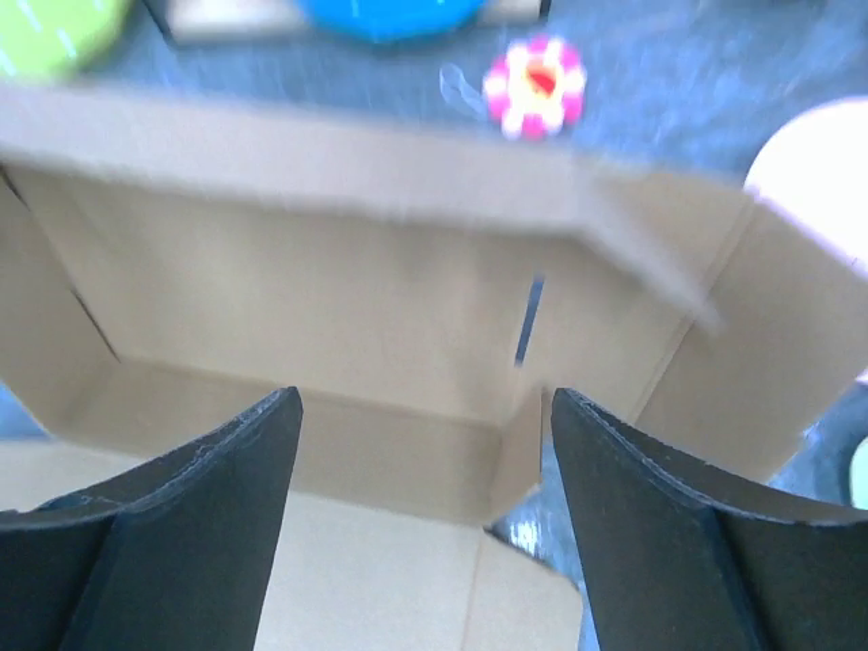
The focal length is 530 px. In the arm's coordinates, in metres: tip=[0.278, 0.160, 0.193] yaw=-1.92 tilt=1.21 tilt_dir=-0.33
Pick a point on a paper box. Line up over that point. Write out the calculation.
Paper box: pixel (204, 254)
Where the gripper would land: (445, 461)
Offset right in the picture ≈ -0.114 m
Offset up in the picture ≈ 0.091 m
Picture right, in the arm's axes = (cos(yaw), sin(yaw)) = (cos(-1.92), sin(-1.92)) = (-0.342, -0.940)
Picture up, in the arm's axes = (-sin(yaw), cos(yaw)) = (0.940, -0.342)
Move = offset right × picture right + offset up × picture up = -0.114 × (-0.342, -0.940) + 0.091 × (0.940, -0.342) = (0.125, 0.076) m
Target = tip + move = (0.278, 0.160) + (0.125, 0.076) = (0.403, 0.236) m
Distance to move = √(0.125² + 0.076²) = 0.146 m
Lined up before moving (within 0.02 m)? 0.146 ≥ 0.02, so no
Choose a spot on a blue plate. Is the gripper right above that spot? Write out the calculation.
Blue plate: pixel (377, 21)
Where the gripper would land: (445, 461)
Offset right in the picture ≈ -0.043 m
Offset up in the picture ≈ 0.306 m
Picture right, in the arm's axes = (cos(yaw), sin(yaw)) = (cos(-1.92), sin(-1.92)) = (-0.342, -0.940)
Picture up, in the arm's axes = (-sin(yaw), cos(yaw)) = (0.940, -0.342)
Move = offset right × picture right + offset up × picture up = -0.043 × (-0.342, -0.940) + 0.306 × (0.940, -0.342) = (0.302, -0.064) m
Target = tip + move = (0.278, 0.160) + (0.302, -0.064) = (0.580, 0.096) m
Distance to move = √(0.302² + (-0.064)²) = 0.309 m
Lined up (within 0.02 m)? 0.309 ≥ 0.02, so no
